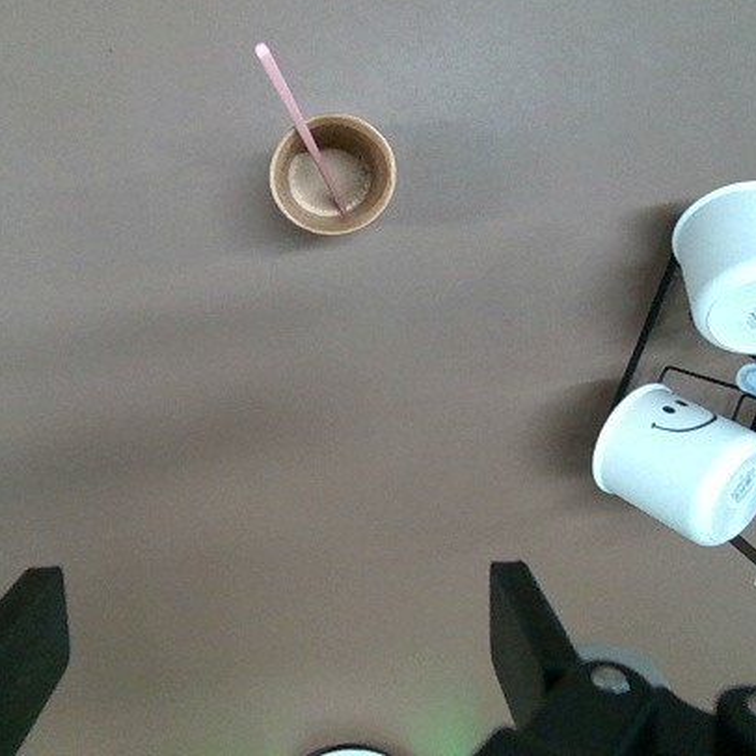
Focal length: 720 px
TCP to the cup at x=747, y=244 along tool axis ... 30 cm
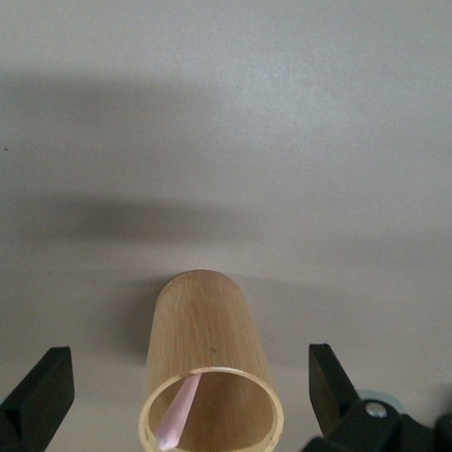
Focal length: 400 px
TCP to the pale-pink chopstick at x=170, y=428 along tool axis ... 2 cm
